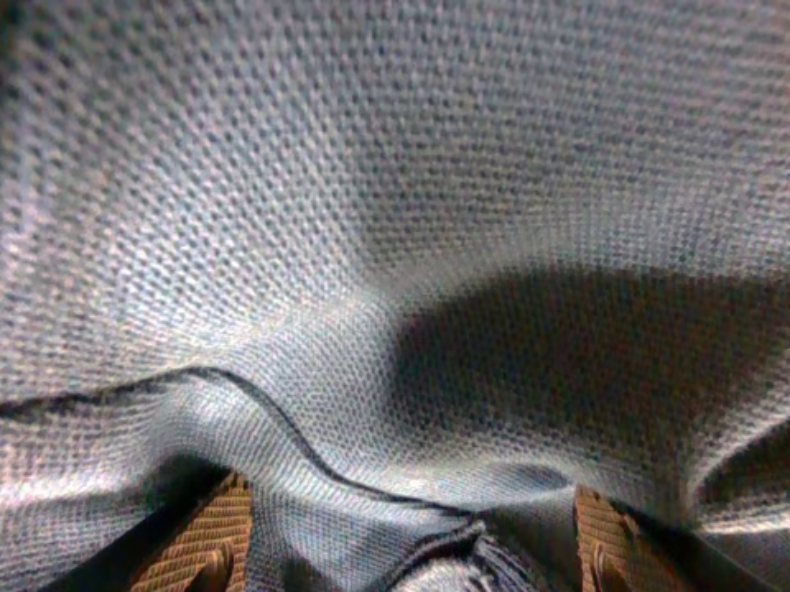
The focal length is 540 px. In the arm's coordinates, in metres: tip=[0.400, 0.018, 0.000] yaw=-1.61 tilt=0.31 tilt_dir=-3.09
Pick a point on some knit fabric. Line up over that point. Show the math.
Knit fabric: at (395, 254)
Spot straight below the gripper: (412, 485)
Offset right in the image: about -0.002 m
Offset up in the image: about 0.048 m
Image right, in the arm's axes = (cos(yaw), sin(yaw)) = (cos(-1.61), sin(-1.61)) = (-0.039, -0.999)
Image up, in the arm's axes = (-sin(yaw), cos(yaw)) = (0.999, -0.039)
Move = offset right * image right + offset up * image up = -0.002 * (-0.039, -0.999) + 0.048 * (0.999, -0.039) = (0.048, 0.000) m
Goal = tip + move = (0.400, 0.018) + (0.048, 0.000) = (0.448, 0.018) m
Length of the move = sqrt(0.048^2 + 0.000^2) = 0.048 m
Lined up already (within 0.02 m)? 0.048 >= 0.02, so no
